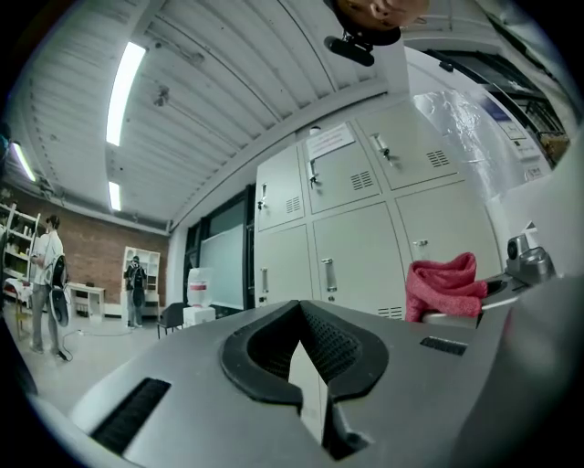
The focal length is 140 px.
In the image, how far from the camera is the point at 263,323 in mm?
67

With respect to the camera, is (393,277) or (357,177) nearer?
(393,277)

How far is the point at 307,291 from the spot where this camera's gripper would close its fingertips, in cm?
38.4

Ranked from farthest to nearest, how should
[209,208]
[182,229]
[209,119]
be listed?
1. [182,229]
2. [209,208]
3. [209,119]

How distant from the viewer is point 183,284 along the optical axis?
2.800 m

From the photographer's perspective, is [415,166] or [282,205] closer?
[415,166]

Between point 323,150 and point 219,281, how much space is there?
7.807ft

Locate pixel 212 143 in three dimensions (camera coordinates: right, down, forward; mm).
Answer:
(-1157, -1239, 1561)

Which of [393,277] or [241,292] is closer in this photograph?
[393,277]

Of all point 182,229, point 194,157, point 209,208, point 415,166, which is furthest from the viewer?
point 182,229

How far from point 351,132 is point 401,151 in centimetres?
24.1

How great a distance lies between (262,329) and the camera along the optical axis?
6.2 cm

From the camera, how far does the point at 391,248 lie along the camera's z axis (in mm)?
354

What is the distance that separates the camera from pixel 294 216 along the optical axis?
1.872 feet

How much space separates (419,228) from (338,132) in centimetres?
52.7

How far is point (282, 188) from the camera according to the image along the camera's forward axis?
650 millimetres

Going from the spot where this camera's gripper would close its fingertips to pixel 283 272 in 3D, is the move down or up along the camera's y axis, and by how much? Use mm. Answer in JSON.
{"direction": "down", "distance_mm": 105}

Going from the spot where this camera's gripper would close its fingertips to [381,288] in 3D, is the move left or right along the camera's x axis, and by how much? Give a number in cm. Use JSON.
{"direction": "right", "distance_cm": 23.9}

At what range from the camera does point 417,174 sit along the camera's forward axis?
342mm

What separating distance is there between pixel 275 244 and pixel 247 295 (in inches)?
55.43

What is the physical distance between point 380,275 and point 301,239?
295 mm

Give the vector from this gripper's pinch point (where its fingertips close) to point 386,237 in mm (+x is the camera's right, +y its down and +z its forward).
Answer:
(263, -40, 258)

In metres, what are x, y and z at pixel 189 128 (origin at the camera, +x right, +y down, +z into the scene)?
(-1.339, -1.322, 1.240)

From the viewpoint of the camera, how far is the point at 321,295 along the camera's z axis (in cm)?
42.9

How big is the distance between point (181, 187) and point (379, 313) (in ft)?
11.150

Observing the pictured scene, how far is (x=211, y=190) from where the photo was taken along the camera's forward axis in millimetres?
2142

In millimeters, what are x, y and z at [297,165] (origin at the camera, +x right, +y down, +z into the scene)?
(13, -325, 632)
